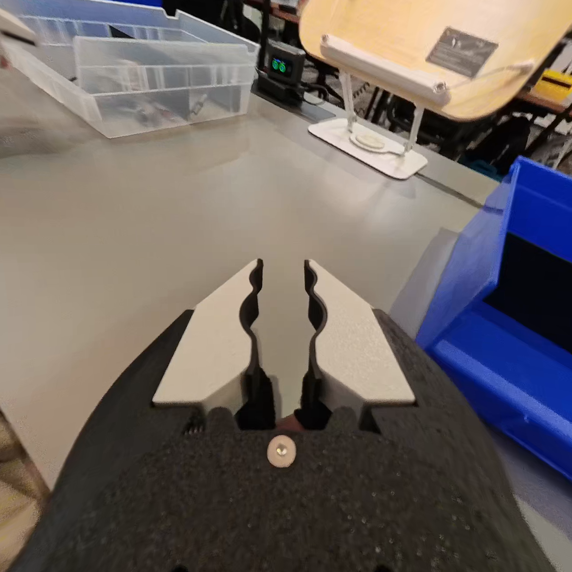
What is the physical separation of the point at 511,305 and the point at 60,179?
498mm

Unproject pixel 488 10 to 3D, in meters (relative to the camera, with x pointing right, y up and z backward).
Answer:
(0.246, 0.335, -0.292)

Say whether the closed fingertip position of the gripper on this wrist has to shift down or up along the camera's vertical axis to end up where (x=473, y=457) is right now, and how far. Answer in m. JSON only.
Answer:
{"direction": "down", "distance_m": 0.052}

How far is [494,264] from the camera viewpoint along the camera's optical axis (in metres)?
0.137

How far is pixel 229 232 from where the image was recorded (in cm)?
26.1

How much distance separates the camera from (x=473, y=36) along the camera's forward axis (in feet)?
0.989

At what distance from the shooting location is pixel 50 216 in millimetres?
227

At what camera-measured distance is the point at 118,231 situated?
9.12 inches

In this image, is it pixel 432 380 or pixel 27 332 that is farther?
pixel 27 332

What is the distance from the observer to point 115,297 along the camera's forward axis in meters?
0.190

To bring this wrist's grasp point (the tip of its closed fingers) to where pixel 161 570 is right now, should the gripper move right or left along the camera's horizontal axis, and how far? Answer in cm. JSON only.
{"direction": "left", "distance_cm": 1.8}

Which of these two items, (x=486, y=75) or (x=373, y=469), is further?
(x=486, y=75)

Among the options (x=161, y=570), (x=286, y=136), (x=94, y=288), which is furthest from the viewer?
(x=286, y=136)

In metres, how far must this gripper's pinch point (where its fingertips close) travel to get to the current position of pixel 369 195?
0.283

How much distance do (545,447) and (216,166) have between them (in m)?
0.414

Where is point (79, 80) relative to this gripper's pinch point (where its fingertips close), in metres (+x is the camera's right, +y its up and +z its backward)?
(-0.229, 0.214, -0.116)

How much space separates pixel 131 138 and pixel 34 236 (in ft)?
0.684

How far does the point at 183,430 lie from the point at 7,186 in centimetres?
34.0

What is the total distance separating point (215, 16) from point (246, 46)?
104.5cm

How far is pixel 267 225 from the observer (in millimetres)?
281

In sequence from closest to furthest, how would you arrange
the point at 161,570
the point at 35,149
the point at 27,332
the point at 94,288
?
the point at 161,570 < the point at 27,332 < the point at 94,288 < the point at 35,149

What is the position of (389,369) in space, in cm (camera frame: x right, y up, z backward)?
(3.1, -2.5, -7.1)

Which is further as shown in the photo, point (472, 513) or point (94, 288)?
point (94, 288)

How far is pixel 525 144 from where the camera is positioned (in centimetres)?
157.8

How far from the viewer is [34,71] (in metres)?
0.314

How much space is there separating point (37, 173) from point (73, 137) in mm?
91

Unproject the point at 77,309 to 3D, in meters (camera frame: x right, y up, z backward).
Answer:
(-0.155, -0.018, -0.178)
